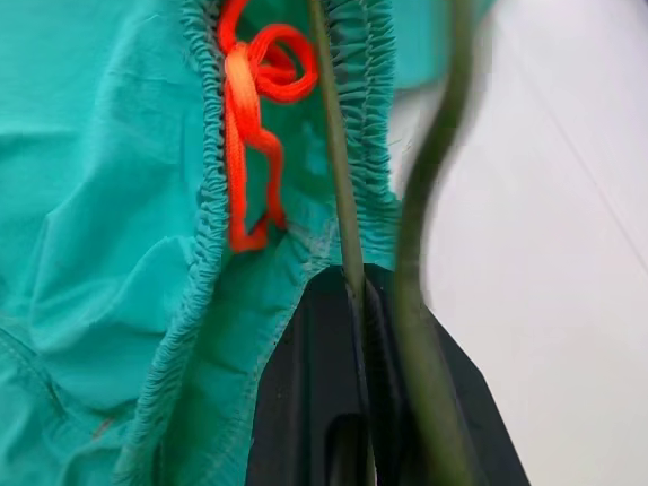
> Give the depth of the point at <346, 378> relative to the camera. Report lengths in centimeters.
roughly 6.5 cm
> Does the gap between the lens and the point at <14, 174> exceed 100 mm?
yes
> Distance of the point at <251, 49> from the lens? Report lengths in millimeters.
roughly 97 mm
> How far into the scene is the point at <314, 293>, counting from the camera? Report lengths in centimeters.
roughly 7.7 cm
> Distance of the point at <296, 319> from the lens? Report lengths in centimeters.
roughly 7.3 cm
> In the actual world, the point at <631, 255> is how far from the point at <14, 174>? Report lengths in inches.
roughly 13.2 in
